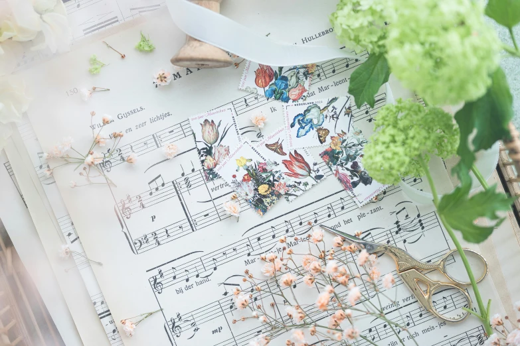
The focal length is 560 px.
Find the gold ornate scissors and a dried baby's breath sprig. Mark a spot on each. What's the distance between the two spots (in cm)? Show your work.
Gold ornate scissors: pixel (415, 274), depth ≈ 29.6 cm
Dried baby's breath sprig: pixel (91, 156), depth ≈ 30.6 cm
Difference in the image plane ≈ 18.6 cm
Depth difference = 30.6 - 29.6 = 1.0 cm
Straight-line distance = √(difference in the image plane² + depth difference²) = √(18.6² + 1.0²) = 18.6 cm
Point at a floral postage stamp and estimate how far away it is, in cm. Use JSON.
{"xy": [351, 166], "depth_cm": 30.3}
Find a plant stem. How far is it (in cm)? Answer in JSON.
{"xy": [460, 252], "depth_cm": 27.6}
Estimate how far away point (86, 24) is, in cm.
31.2
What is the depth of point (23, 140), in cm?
31.3
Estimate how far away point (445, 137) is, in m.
0.266
